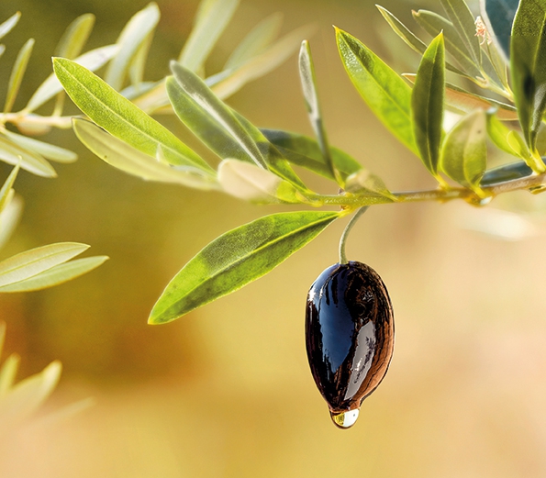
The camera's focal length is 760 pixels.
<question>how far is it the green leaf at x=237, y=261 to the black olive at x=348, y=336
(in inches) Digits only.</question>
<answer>0.9</answer>
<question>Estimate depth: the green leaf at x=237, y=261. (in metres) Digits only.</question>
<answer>0.118</answer>
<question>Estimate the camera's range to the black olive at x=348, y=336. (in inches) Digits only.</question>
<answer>4.8</answer>
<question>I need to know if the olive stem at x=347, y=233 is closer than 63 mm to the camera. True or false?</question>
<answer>false</answer>
